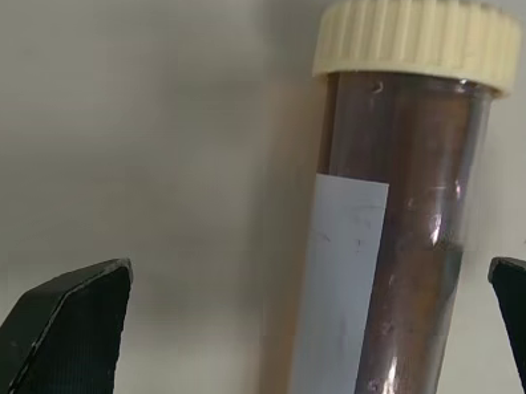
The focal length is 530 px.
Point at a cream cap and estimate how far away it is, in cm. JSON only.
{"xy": [436, 36], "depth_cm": 8.6}
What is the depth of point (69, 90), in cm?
11.1
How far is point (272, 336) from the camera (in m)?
0.122
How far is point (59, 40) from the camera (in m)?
0.110
